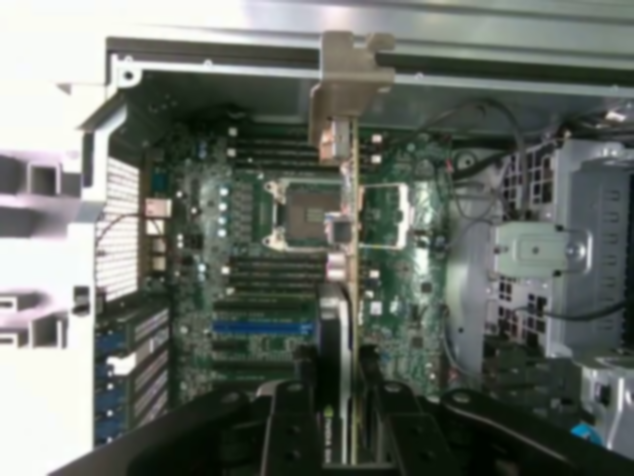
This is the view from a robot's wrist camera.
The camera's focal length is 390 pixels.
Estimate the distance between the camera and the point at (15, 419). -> About 41.1 cm from the camera.
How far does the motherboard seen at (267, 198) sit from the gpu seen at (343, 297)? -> ~27.0 cm
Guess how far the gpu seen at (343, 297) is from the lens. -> It's 14.6 cm away.
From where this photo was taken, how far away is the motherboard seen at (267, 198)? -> 40.2 cm.
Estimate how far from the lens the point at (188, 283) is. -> 40.0 cm from the camera.
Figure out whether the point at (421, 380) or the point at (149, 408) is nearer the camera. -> The point at (149, 408) is nearer.
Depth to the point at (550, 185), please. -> It's 35.0 cm away.
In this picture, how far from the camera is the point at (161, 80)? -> 27.5 cm from the camera.
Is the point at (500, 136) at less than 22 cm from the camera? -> No
